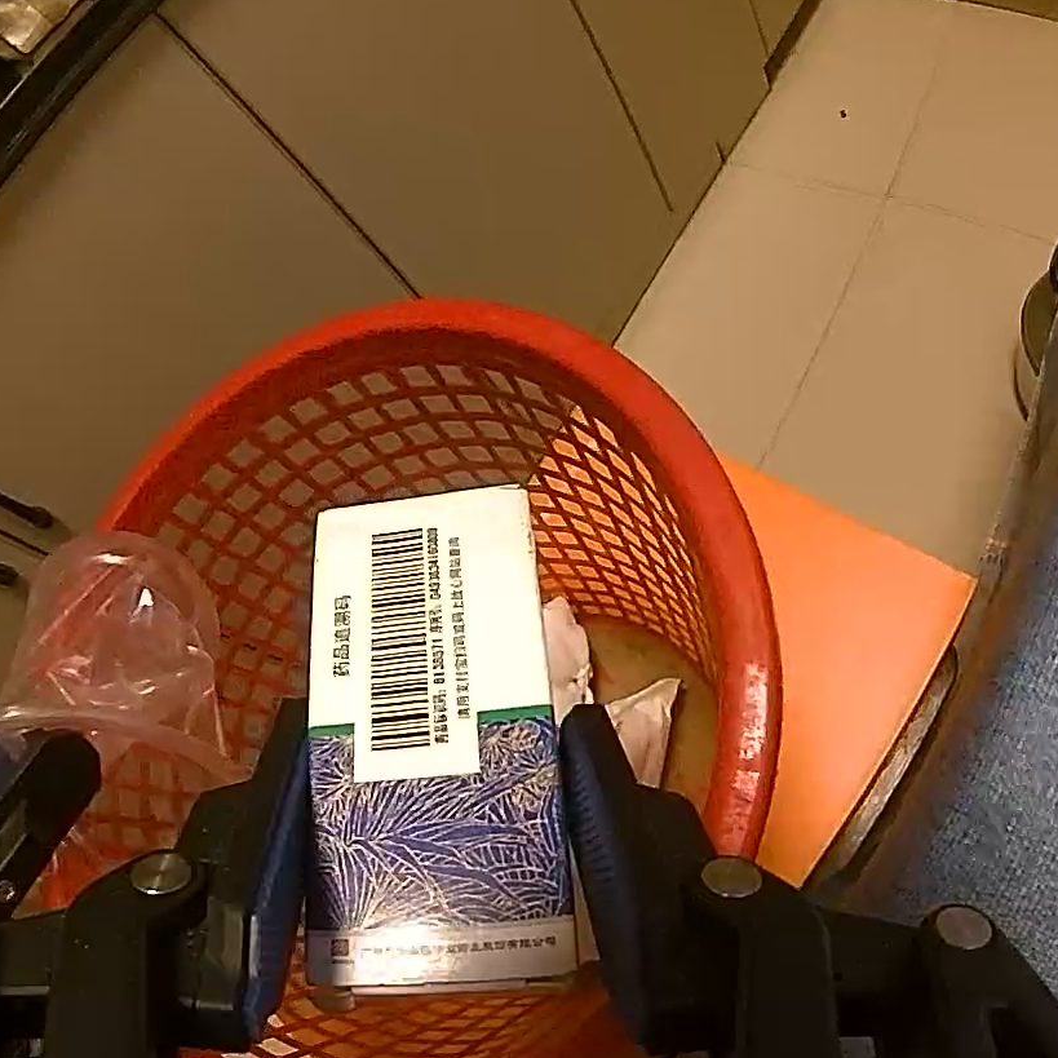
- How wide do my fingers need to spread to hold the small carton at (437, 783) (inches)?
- The small carton at (437, 783): about 1.4 in.
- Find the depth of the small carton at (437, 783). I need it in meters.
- About 0.102 m from the camera.
